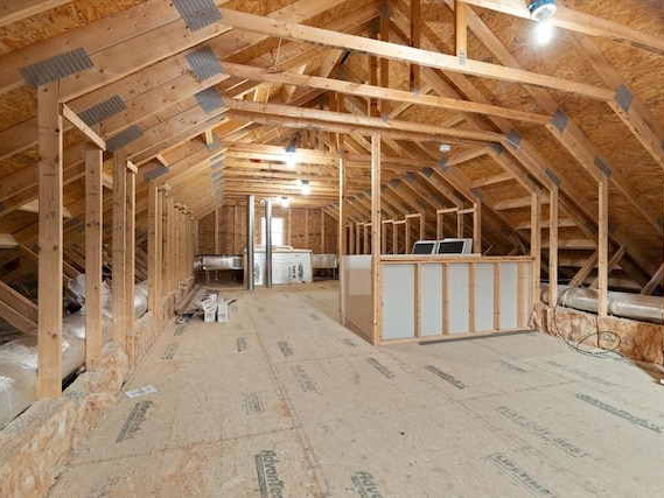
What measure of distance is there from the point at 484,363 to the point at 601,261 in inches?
73.7

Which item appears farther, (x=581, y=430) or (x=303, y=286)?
(x=303, y=286)

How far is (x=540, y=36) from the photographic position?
79.4 inches

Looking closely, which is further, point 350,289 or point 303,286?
point 303,286

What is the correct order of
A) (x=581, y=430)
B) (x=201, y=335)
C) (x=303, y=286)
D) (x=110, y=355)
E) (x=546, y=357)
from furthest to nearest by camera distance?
(x=303, y=286) → (x=201, y=335) → (x=546, y=357) → (x=110, y=355) → (x=581, y=430)

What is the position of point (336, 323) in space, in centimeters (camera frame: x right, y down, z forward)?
(6, 101, 457)

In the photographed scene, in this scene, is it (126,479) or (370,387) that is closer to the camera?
(126,479)

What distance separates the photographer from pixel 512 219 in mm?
5327

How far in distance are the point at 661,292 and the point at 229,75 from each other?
5.57 meters

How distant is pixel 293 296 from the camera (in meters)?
6.83

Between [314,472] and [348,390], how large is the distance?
0.94 metres

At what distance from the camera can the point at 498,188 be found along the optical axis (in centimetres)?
492

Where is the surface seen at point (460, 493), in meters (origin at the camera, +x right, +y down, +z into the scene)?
(0.54, 1.04, 1.43)

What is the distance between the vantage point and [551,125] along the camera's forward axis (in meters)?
3.32

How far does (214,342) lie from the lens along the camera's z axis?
3668 mm

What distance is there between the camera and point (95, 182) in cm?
216

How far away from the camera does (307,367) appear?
2924mm

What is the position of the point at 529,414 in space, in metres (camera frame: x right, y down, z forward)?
(1.23, 1.04, 2.11)

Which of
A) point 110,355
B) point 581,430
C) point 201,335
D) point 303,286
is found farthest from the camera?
point 303,286

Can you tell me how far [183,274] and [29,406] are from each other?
5.39m

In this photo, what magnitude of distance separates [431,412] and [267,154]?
354cm

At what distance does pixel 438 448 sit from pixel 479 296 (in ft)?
9.03

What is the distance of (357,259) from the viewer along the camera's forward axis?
4.43 metres
